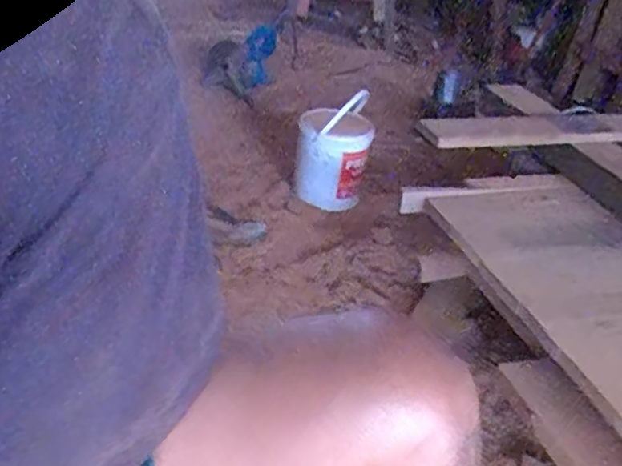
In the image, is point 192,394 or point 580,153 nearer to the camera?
point 192,394

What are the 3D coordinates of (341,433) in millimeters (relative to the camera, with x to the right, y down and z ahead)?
(16, 105, 323)

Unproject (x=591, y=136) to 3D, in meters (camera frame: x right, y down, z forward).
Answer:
(0.517, -0.178, 1.142)

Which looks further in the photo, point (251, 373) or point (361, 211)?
point (361, 211)

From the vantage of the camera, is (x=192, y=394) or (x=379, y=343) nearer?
(x=192, y=394)

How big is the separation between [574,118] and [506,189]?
0.208m

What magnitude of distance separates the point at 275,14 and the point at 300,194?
44.15 inches

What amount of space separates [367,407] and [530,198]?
0.873m

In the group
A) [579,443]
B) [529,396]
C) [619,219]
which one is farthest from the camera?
[619,219]

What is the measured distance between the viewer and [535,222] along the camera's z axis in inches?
43.59

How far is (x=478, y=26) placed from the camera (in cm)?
174.1

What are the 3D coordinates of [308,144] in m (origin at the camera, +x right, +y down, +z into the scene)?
(-0.004, -0.192, 1.341)

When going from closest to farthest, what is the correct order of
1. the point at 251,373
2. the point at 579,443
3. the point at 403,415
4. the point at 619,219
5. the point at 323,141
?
the point at 403,415
the point at 251,373
the point at 579,443
the point at 619,219
the point at 323,141

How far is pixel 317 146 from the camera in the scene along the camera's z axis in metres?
1.323

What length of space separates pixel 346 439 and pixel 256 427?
0.169 feet

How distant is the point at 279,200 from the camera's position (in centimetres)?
137.6

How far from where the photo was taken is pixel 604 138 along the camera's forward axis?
1.119 m

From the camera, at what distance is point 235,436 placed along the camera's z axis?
344 millimetres

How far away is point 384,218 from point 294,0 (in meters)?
1.247

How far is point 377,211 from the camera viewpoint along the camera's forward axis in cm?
140.2

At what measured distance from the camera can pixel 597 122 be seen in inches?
45.67

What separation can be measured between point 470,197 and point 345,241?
0.968 ft

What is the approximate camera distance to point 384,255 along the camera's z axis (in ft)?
4.044
